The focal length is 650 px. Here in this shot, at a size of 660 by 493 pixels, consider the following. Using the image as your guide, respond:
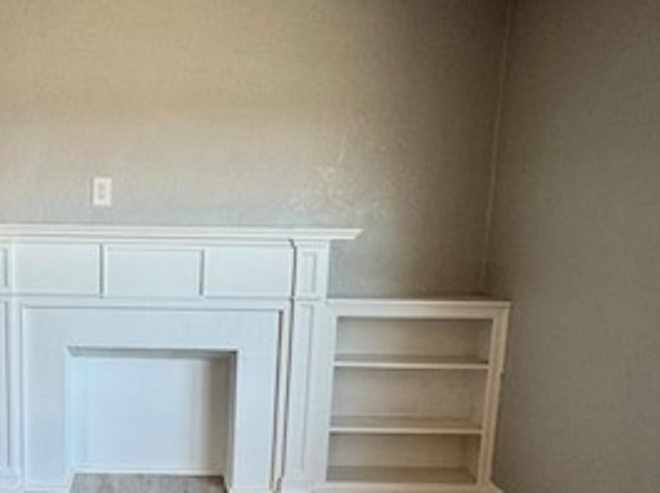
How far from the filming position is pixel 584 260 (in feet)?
9.74

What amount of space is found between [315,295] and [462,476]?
1.27 meters

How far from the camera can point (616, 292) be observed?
278cm

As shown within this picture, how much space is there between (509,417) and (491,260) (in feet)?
2.58

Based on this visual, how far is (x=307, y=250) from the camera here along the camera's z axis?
315 centimetres

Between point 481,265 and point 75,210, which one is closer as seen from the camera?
point 75,210

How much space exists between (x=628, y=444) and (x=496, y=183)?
57.9 inches

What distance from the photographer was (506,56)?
369cm

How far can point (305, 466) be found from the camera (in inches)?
125

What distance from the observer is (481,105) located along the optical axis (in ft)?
12.1

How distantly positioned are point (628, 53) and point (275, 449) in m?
2.10

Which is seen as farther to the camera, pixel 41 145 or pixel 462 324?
pixel 462 324

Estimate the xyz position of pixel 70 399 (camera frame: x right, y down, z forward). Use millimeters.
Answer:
(-1280, 757, 2982)

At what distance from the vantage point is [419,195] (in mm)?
3602

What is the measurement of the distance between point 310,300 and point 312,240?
28 centimetres

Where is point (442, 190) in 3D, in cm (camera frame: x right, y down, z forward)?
(49, -25, 364)

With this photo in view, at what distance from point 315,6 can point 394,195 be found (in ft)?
3.26

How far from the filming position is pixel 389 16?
11.6 feet

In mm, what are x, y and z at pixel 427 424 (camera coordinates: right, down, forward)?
(447, 920, 3477)

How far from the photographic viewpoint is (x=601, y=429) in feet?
9.07

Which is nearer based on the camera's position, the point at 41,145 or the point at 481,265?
the point at 41,145
